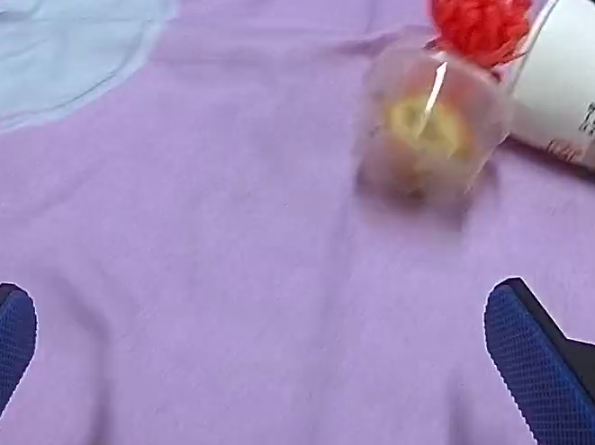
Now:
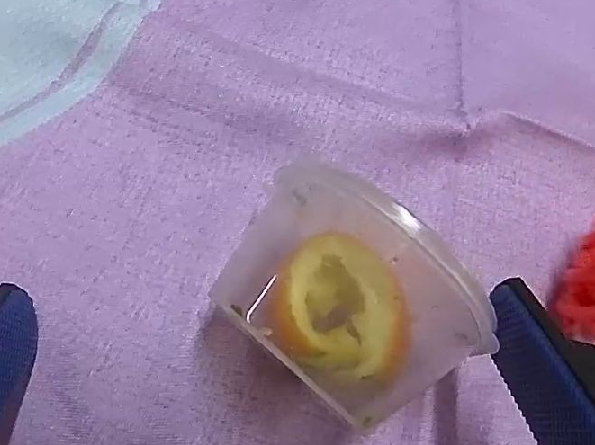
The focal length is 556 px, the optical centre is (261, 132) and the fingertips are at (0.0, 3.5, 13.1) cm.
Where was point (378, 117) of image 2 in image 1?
[311, 41]
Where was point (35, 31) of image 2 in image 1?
[103, 43]
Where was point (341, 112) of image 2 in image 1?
[289, 43]
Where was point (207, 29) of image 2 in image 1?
[207, 22]
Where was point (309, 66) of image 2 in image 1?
[270, 25]
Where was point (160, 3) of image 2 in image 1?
[177, 15]
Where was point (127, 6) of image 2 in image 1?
[156, 20]
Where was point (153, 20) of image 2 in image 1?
[173, 24]
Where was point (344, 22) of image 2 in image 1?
[294, 0]
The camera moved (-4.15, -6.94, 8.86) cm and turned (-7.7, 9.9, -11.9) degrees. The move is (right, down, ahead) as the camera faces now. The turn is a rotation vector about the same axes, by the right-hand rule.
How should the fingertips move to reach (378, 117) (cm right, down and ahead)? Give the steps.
Same point in image 1: (311, 41)
Lens distortion: small
Corrected for the turn = (311, 41) rotated by (7.7, -9.9, 11.9) degrees = (241, -34)
Disparity in y = -34 - 117 = -151 px
Pixels from centre = -34 - 132 = -166 px
Depth = (focal length · move down - pixels from centre · move ahead) / disparity = (556 · (-6.94) - (-166) · 8.86) / (-151) = (-3858.64 - (-1470.76)) / (-151) = -2387.88 / (-151) = 15.8 cm
Right of the camera = (x - centre x) · depth / focal length = (378 - 261) · 15.8 / 556 = 3.3 cm
Down from the camera = (y - centre y) · depth / focal length = (117 - 132) · 15.8 / 556 = -0.4 cm
From the fingertips = (right, down, depth) - fingertips = (3.3, -0.4, 15.8) - (0.0, 3.5, 13.1) = (3.3, -3.9, 2.7) cm
Between the fingers? no
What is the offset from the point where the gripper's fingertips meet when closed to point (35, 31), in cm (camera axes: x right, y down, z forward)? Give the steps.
Same point in image 1: (103, 43)
Lens distortion: noticeable, but triangulation still works here
Corrected for the turn = (103, 43) rotated by (7.7, -9.9, 11.9) degrees = (18, -89)
Disparity in y = -89 - 31 = -120 px
Pixels from centre = -89 - 132 = -221 px
Depth = (focal length · move down - pixels from centre · move ahead) / disparity = (556 · (-6.94) - (-221) · 8.86) / (-120) = (-3858.64 - (-1958.06)) / (-120) = -1900.58 / (-120) = 15.8 cm
Right of the camera ≈ -6.9 cm
Down from the camera ≈ -3.1 cm
From the fingertips = (right, down, depth) - fingertips = (-6.9, -3.1, 15.8) - (0.0, 3.5, 13.1) = (-6.9, -6.6, 2.7) cm
Between the fingers? no
